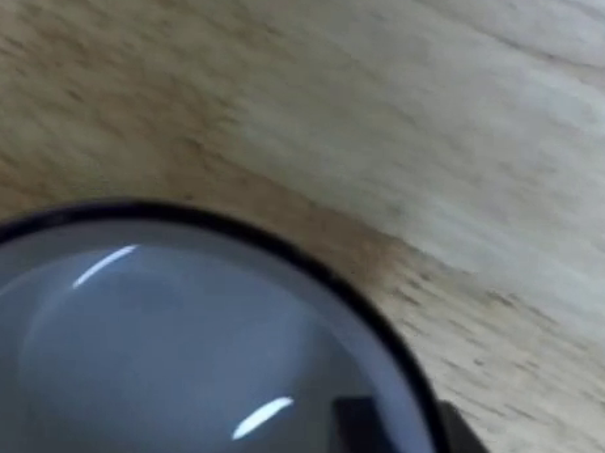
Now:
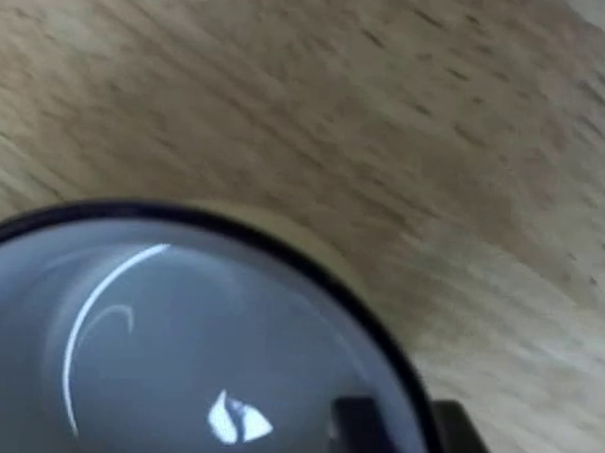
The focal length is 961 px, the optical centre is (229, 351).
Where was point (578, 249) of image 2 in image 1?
hidden
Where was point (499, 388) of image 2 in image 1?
out of view
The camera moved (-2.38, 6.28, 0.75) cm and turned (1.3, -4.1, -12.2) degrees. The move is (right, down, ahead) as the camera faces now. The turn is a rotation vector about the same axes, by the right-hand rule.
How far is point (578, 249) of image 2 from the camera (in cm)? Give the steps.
In image 1: hidden, so can't triangulate
Depth by eye ≈ 22.9 cm
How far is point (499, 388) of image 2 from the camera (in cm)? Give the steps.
In image 1: out of view, so can't triangulate
Depth by eye ≈ 23.6 cm
